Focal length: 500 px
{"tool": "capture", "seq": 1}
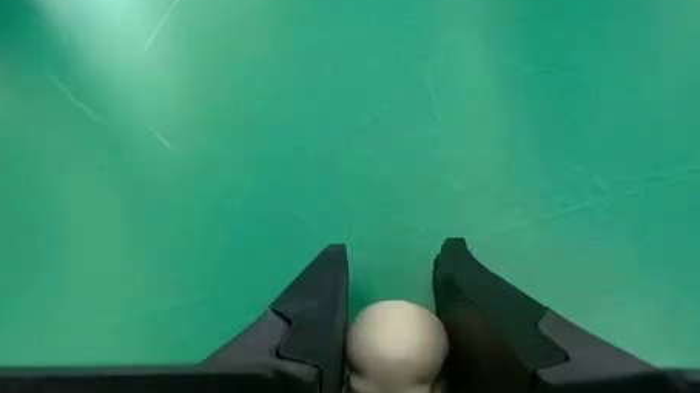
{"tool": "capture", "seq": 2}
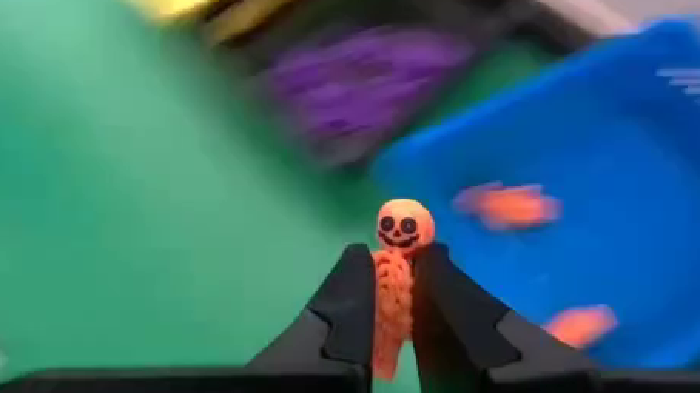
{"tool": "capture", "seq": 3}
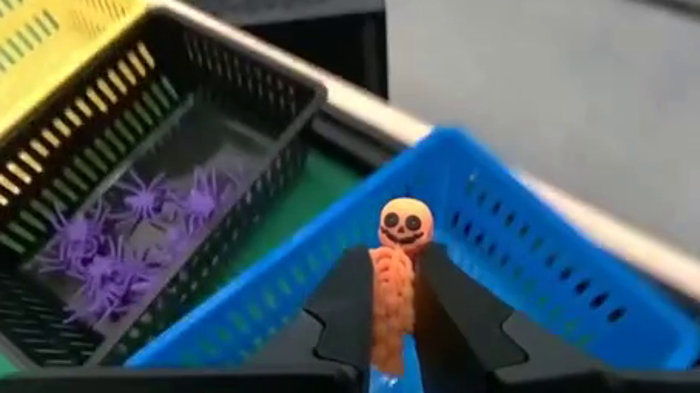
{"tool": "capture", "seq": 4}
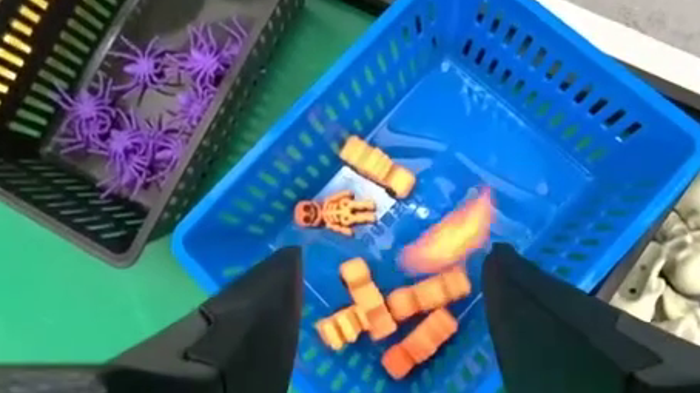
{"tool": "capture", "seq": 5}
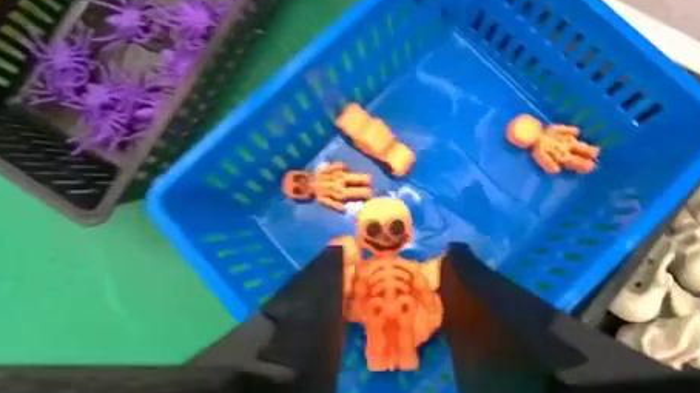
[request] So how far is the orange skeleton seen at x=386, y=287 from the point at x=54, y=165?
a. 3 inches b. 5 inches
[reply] b.
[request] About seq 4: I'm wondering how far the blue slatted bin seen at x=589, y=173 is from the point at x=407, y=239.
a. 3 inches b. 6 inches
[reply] a.
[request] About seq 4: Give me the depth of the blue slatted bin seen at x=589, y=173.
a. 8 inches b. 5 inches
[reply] a.
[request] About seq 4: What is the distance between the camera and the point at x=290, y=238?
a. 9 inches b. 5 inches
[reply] a.
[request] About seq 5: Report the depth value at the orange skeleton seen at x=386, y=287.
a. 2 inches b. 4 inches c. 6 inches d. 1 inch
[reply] c.
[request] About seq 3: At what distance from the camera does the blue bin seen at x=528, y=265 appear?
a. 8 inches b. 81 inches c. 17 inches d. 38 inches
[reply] a.
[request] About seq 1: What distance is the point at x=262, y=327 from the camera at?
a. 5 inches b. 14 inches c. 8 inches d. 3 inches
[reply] d.
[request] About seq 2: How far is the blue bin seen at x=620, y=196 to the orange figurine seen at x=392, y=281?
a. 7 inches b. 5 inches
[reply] a.
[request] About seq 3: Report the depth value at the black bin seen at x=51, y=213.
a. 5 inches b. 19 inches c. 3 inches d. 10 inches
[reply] d.
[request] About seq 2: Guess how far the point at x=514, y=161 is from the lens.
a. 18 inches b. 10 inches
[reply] b.
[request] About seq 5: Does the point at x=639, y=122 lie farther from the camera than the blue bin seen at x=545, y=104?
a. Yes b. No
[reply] b.
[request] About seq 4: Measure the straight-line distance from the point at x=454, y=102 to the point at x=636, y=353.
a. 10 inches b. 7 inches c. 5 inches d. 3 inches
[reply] b.
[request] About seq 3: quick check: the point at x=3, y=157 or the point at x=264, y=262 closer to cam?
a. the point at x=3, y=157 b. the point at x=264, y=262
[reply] b.
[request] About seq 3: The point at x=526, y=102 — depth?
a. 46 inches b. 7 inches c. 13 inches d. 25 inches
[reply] a.
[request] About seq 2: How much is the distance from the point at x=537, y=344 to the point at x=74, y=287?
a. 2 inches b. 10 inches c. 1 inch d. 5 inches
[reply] b.
